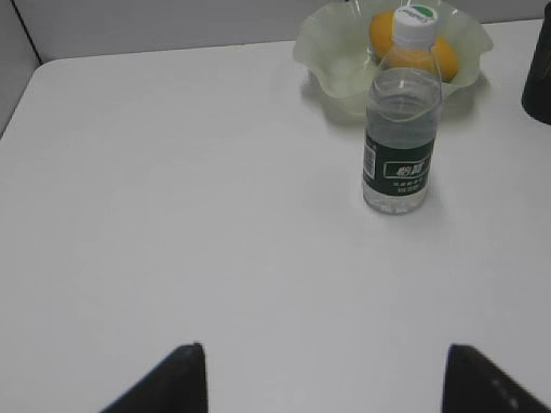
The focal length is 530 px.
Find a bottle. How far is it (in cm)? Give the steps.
Pixel: (403, 108)
Edge pixels: (367, 104), (439, 113)
Size in pixels = sqrt((439 - 367)^2 + (113 - 104)^2) = 73 px
Physical size: about 5.5 cm
Depth = focal length * physical size / size in pixels = 530 * 5.5 / 73 = 39.9 cm
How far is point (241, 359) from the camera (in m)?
0.388
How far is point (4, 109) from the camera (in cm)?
58.5
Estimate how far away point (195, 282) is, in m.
0.436
